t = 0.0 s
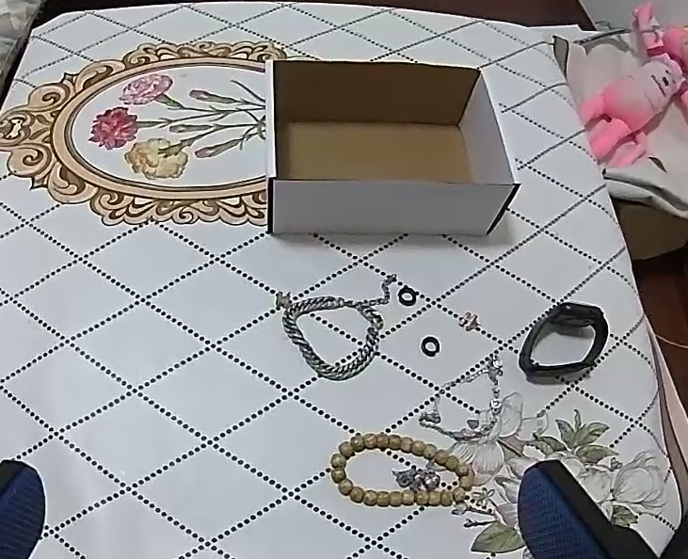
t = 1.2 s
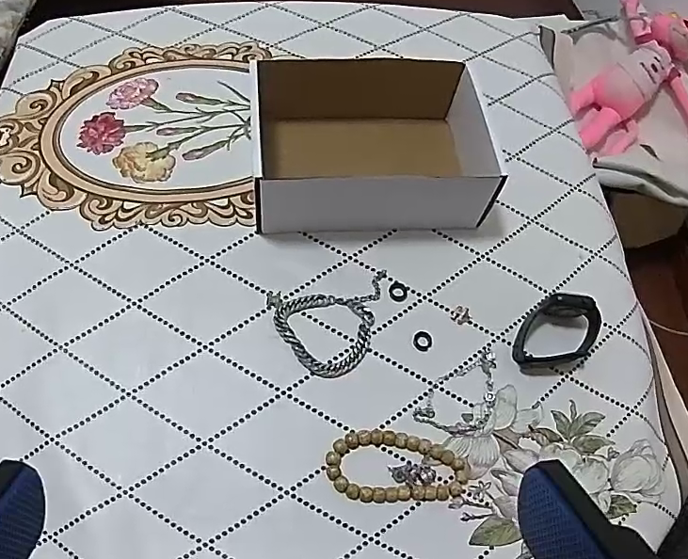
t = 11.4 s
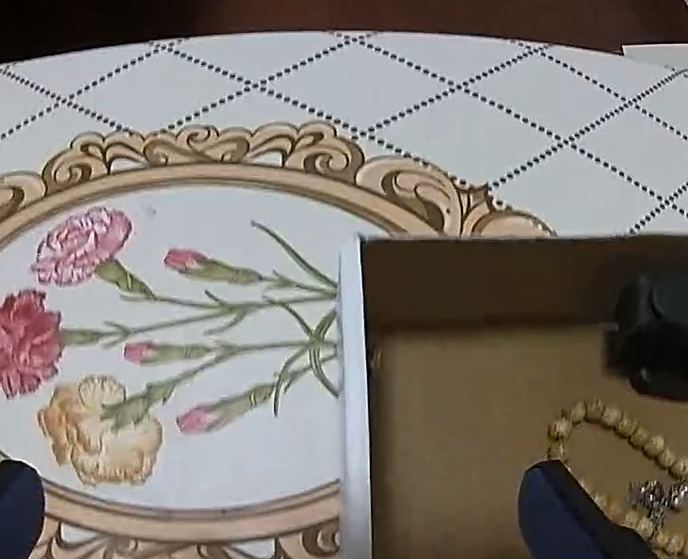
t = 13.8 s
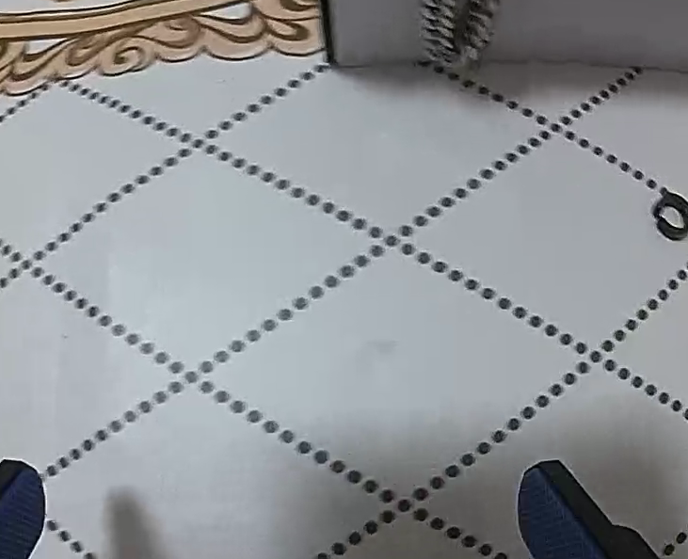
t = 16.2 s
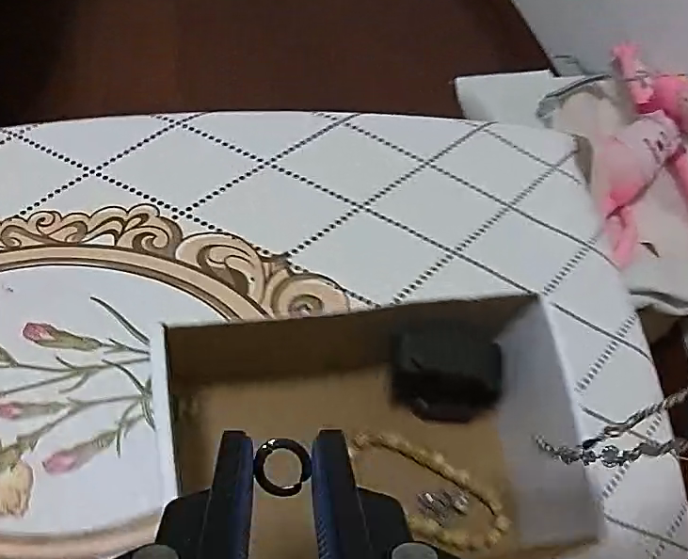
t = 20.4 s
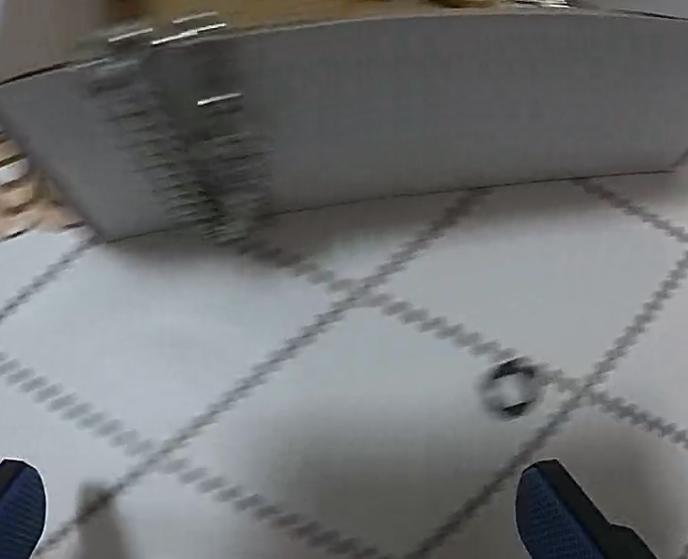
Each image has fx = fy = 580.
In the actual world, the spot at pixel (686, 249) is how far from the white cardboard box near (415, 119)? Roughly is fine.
99 mm
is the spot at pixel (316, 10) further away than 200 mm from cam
no
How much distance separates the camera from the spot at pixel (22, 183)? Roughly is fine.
149 mm
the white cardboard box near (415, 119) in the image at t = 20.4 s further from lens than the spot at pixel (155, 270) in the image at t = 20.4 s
no
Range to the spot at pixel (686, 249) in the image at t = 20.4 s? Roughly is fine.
152 mm
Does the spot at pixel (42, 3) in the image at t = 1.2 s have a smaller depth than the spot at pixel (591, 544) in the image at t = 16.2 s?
no
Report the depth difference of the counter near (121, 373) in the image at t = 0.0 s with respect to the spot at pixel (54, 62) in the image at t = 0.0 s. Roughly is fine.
-122 mm
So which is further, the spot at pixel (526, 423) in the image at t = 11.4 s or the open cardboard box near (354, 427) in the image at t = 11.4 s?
the spot at pixel (526, 423) in the image at t = 11.4 s
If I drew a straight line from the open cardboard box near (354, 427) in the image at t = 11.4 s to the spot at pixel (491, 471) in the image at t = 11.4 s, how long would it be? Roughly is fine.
90 mm
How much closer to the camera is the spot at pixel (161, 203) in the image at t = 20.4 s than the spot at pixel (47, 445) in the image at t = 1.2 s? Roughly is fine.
216 mm
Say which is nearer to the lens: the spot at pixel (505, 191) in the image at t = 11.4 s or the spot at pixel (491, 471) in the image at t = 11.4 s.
the spot at pixel (491, 471) in the image at t = 11.4 s
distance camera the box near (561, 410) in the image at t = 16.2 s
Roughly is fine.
249 mm
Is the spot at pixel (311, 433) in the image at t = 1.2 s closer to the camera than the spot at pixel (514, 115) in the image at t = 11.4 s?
no
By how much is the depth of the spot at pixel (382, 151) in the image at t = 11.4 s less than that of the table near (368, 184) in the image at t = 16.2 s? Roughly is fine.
89 mm
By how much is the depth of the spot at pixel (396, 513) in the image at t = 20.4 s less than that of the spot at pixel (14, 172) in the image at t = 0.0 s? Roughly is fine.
308 mm
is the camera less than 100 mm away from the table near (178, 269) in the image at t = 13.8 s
no
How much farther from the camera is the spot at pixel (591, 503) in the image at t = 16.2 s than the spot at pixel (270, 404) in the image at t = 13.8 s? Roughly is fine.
81 mm
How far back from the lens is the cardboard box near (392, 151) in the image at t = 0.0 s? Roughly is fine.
485 mm
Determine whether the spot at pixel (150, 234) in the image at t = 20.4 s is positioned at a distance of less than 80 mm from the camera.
no
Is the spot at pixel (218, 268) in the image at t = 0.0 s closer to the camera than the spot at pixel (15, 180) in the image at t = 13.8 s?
no
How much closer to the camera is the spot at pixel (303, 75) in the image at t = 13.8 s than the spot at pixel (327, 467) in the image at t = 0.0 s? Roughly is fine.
197 mm
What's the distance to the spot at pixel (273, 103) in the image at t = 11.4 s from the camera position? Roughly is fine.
281 mm
